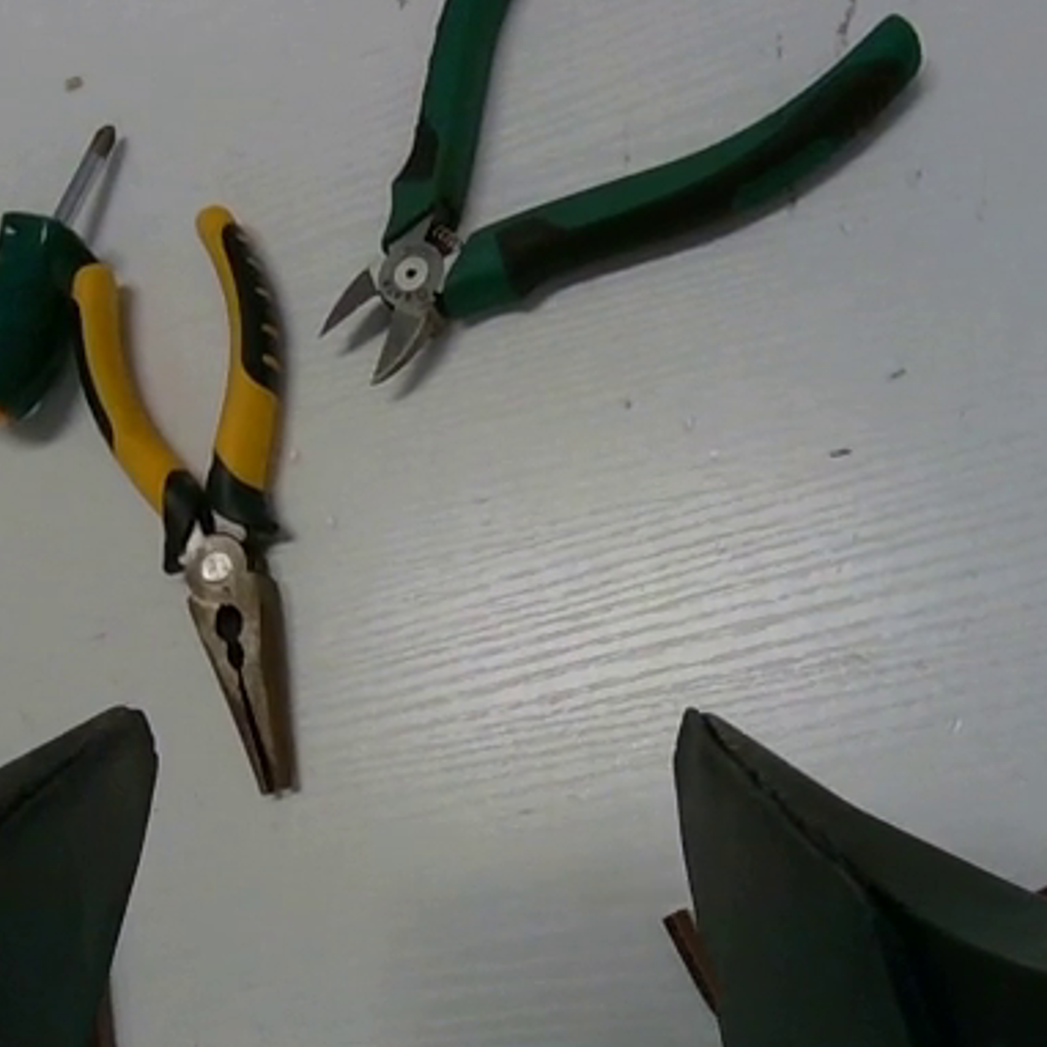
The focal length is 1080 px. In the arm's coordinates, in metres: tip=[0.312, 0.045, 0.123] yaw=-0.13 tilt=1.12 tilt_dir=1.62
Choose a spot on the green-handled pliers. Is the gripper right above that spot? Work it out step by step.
Green-handled pliers: at (637, 209)
Where the gripper would land: (592, 779)
Error right in the image ≈ 0.017 m
Error up in the image ≈ 0.134 m
Image right, in the arm's axes = (cos(yaw), sin(yaw)) = (cos(-0.13), sin(-0.13)) = (0.992, -0.130)
Image up, in the arm's axes = (-sin(yaw), cos(yaw)) = (0.130, 0.992)
Move = error right × image right + error up × image up = 0.017 × (0.992, -0.130) + 0.134 × (0.130, 0.992) = (0.034, 0.131) m
Goal = tip + move = (0.312, 0.045) + (0.034, 0.131) = (0.346, 0.176) m
Distance to move = √(0.034² + 0.131²) = 0.135 m
Lined up (within 0.02 m)? 0.135 ≥ 0.02, so no
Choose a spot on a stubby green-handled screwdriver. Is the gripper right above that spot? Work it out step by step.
Stubby green-handled screwdriver: at (6, 330)
Where the gripper would land: (592, 779)
Error right in the image ≈ -0.157 m
Error up in the image ≈ 0.124 m
Image right, in the arm's axes = (cos(yaw), sin(yaw)) = (cos(-0.13), sin(-0.13)) = (0.992, -0.130)
Image up, in the arm's axes = (-sin(yaw), cos(yaw)) = (0.130, 0.992)
Move = error right × image right + error up × image up = -0.157 × (0.992, -0.130) + 0.124 × (0.130, 0.992) = (-0.140, 0.143) m
Goal = tip + move = (0.312, 0.045) + (-0.140, 0.143) = (0.172, 0.188) m
Distance to move = √((-0.140)² + 0.143²) = 0.200 m
Lined up (within 0.02 m)? 0.200 ≥ 0.02, so no
